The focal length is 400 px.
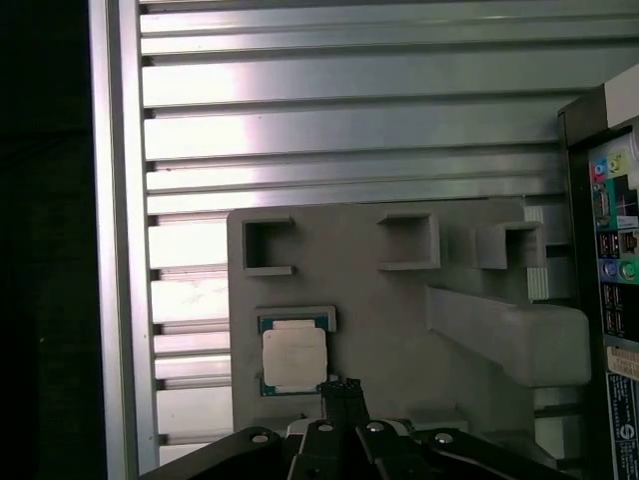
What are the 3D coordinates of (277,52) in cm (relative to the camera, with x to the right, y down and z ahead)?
(-3.0, -14.4, 29.7)

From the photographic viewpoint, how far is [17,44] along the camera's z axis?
3.654 ft

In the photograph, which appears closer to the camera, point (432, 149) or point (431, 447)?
point (431, 447)

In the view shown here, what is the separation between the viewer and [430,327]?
284 millimetres

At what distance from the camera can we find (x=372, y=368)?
0.28 m

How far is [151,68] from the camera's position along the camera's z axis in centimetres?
29.4

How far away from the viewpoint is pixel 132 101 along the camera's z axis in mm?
292

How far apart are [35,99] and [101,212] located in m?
1.11

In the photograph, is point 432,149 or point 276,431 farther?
point 432,149

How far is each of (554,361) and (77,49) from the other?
1.38m

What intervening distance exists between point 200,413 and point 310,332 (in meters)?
0.10

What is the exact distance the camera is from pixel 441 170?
297 mm

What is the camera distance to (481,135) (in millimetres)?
298

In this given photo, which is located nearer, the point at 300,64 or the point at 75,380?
the point at 300,64

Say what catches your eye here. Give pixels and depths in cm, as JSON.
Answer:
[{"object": "cpu", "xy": [295, 356], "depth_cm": 26.8}, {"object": "grey fixture", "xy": [379, 320], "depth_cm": 28.6}]

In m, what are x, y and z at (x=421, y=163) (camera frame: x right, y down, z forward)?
(0.078, -0.060, 0.297)

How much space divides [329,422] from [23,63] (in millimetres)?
1418

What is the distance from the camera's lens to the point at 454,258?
0.29m
